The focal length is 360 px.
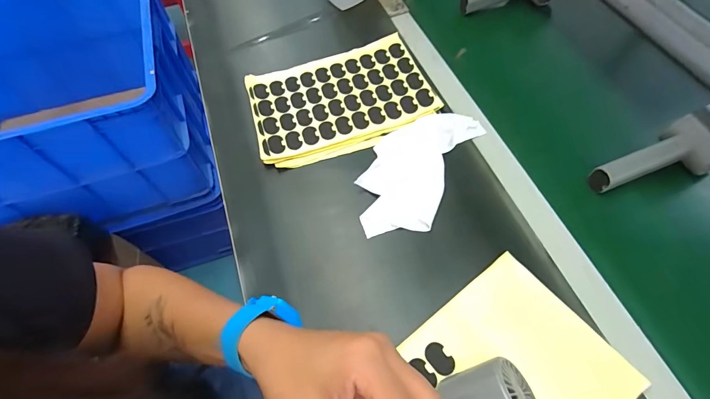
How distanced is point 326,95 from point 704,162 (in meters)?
0.43

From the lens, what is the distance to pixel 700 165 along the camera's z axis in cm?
37.8

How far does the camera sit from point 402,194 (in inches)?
15.73

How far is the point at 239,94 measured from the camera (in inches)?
20.52

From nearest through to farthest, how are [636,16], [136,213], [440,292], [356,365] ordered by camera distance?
[356,365] → [440,292] → [636,16] → [136,213]

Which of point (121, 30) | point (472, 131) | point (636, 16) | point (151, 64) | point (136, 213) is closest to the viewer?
point (472, 131)

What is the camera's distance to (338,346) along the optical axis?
0.658 ft

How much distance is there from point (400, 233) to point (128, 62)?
1026mm

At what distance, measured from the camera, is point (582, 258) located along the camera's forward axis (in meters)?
0.36

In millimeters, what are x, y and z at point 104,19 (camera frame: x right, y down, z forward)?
(-640, -459, 909)

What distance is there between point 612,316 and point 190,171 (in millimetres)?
773

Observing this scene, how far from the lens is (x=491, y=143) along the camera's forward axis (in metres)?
0.43

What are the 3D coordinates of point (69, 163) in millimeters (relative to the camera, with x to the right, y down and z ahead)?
(-532, -67, 662)

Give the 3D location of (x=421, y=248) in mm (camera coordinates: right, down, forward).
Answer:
(71, 52, 377)

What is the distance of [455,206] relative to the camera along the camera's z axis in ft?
1.28

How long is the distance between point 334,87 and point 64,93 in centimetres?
99.4

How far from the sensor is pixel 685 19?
0.52 meters

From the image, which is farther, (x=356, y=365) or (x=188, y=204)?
(x=188, y=204)

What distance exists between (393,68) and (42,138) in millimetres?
598

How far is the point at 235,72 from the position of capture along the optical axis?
1.739ft

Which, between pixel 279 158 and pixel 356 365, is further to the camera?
pixel 279 158

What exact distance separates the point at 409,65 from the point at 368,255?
0.890ft

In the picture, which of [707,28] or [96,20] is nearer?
[707,28]
